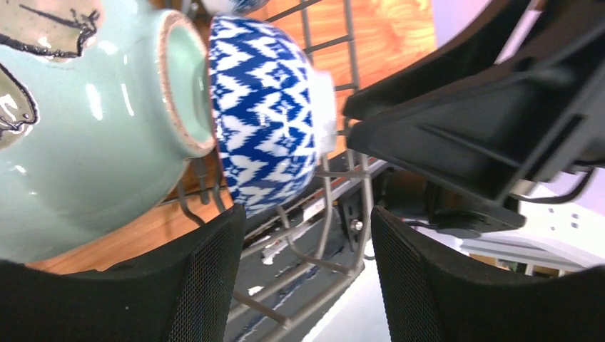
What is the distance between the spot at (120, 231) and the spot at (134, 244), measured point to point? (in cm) 1.2 centimeters
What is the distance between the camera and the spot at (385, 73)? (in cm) 41.1 centimeters
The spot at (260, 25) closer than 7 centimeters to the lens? no
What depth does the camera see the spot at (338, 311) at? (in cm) 34.2 centimeters
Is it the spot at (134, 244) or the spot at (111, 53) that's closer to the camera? the spot at (111, 53)
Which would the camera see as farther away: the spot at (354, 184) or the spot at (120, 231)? the spot at (354, 184)
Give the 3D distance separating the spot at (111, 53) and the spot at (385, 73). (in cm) 37.4 centimeters
